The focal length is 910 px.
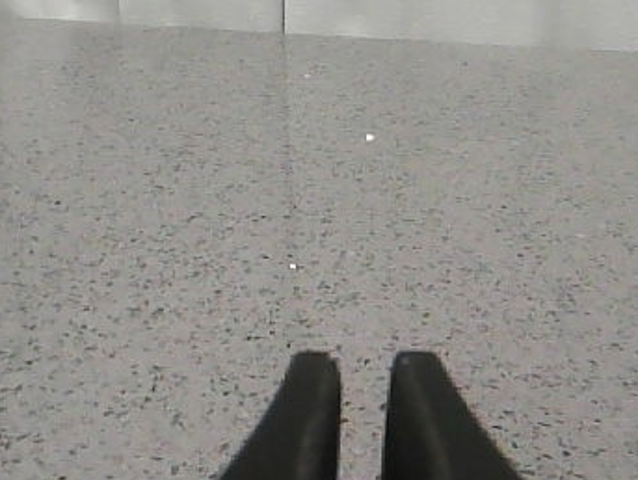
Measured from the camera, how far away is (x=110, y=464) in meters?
0.25

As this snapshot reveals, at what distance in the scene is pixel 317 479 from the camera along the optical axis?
8.5 centimetres

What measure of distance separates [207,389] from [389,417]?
176mm

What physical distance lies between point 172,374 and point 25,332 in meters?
0.06

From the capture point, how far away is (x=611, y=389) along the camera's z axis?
0.27 meters

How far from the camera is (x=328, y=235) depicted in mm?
364

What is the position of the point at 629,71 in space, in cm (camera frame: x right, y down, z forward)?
(19.5, -10.5, 56.0)

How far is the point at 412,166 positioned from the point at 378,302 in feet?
0.41

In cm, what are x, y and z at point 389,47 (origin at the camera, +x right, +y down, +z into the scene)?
(4.8, -13.1, 61.2)

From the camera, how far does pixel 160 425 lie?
0.26 m

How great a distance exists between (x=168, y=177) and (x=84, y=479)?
19.4 cm

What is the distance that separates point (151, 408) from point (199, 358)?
0.03 metres

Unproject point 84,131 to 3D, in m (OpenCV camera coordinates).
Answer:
(-0.119, -0.056, 0.470)

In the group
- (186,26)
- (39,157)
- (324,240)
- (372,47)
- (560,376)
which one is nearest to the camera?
(560,376)

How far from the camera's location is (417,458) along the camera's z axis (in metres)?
0.09

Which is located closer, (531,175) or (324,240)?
(324,240)

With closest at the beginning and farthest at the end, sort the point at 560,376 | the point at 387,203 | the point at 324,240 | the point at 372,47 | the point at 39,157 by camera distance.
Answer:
the point at 560,376
the point at 324,240
the point at 387,203
the point at 39,157
the point at 372,47

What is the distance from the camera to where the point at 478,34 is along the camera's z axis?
2.029 feet

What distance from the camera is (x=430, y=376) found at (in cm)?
10.5

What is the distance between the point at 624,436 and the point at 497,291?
8.1 centimetres

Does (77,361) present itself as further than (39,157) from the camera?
No

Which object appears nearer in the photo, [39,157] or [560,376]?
[560,376]

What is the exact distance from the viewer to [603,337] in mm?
298
